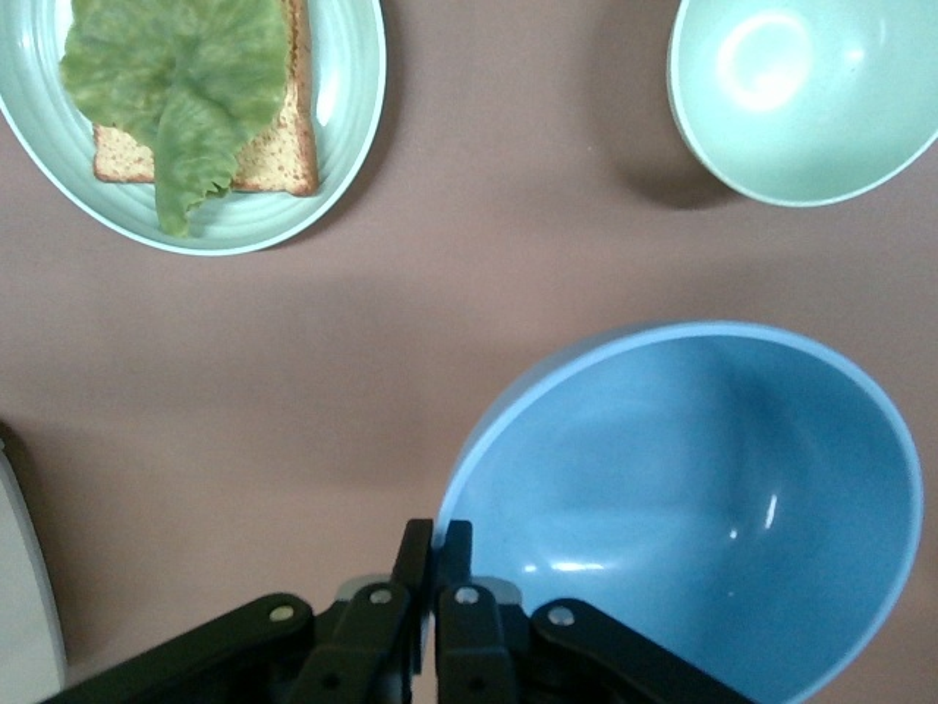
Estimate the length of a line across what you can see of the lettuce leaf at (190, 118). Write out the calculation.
True span ~ 9.1 cm
Endpoints: (88, 118), (273, 118)
Apparent span = 273 - 88 = 185 px
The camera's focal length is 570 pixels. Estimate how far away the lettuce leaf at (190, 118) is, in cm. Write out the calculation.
Depth = focal length * true span / apparent span = 570 * 9.1 / 185 = 28.0 cm
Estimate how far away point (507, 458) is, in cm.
18.2
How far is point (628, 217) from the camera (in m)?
0.323
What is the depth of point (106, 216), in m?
0.303
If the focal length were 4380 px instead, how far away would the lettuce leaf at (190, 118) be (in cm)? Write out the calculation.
Depth = focal length * true span / apparent span = 4380 * 9.1 / 185 = 215.4 cm
